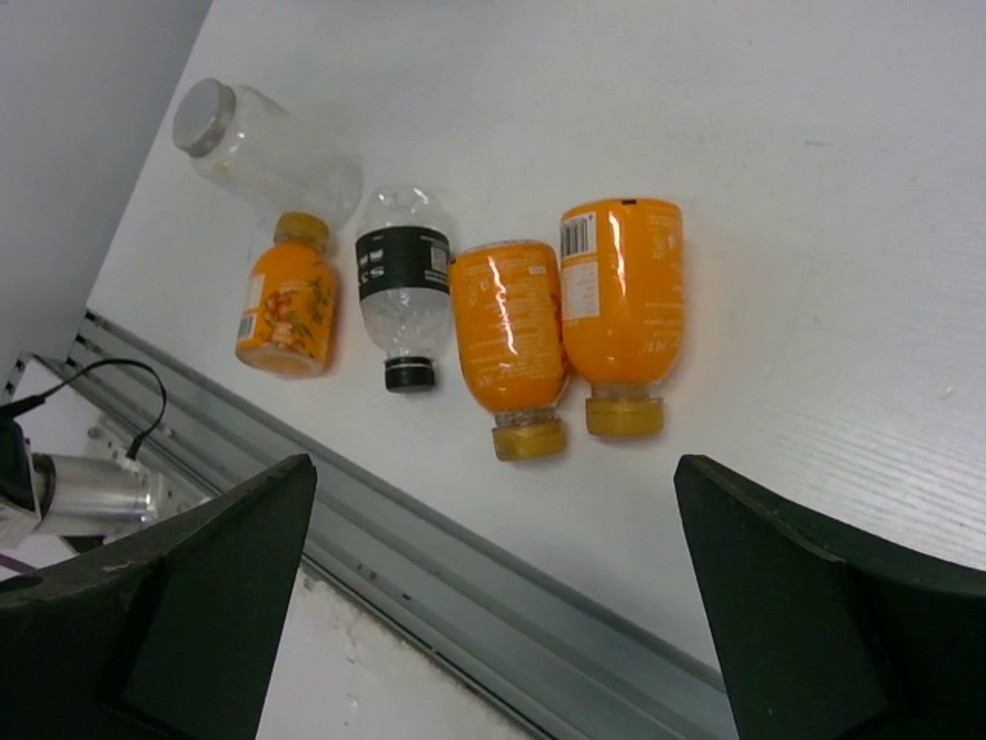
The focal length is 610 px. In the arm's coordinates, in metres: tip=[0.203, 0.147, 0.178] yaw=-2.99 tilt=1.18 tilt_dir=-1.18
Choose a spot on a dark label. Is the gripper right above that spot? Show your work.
Dark label: at (404, 278)
Going straight down, the gripper lands at: (692, 506)
Error right in the picture: about -0.153 m
Error up in the picture: about 0.146 m
Picture right, in the arm's axes = (cos(yaw), sin(yaw)) = (cos(-2.99), sin(-2.99)) = (-0.989, -0.151)
Picture up, in the arm's axes = (-sin(yaw), cos(yaw)) = (0.151, -0.989)
Move = error right * picture right + error up * picture up = -0.153 * (-0.989, -0.151) + 0.146 * (0.151, -0.989) = (0.173, -0.121) m
Target = tip + move = (0.203, 0.147) + (0.173, -0.121) = (0.376, 0.026) m
Distance to move = sqrt(0.173^2 + (-0.121)^2) = 0.211 m
Lined up (within 0.02 m)? 0.211 >= 0.02, so no
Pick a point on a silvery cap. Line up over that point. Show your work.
Silvery cap: at (202, 119)
Going straight down, the gripper lands at: (692, 506)
Error right in the picture: about -0.265 m
Error up in the picture: about 0.259 m
Picture right, in the arm's axes = (cos(yaw), sin(yaw)) = (cos(-2.99), sin(-2.99)) = (-0.989, -0.151)
Picture up, in the arm's axes = (-sin(yaw), cos(yaw)) = (0.151, -0.989)
Move = error right * picture right + error up * picture up = -0.265 * (-0.989, -0.151) + 0.259 * (0.151, -0.989) = (0.301, -0.216) m
Target = tip + move = (0.203, 0.147) + (0.301, -0.216) = (0.504, -0.069) m
Distance to move = sqrt(0.301^2 + (-0.216)^2) = 0.370 m
Lined up before moving (within 0.02 m)? 0.370 >= 0.02, so no
